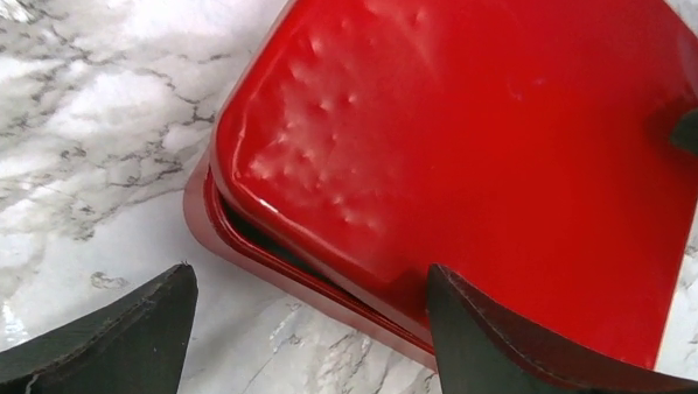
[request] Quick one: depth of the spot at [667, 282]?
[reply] 20.2 cm
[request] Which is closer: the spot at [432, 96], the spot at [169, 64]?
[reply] the spot at [432, 96]
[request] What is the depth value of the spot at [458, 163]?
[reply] 16.6 cm
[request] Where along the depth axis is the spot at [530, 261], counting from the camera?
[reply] 17.4 cm
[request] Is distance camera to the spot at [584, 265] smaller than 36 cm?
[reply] yes
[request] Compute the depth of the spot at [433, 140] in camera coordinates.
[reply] 16.3 cm
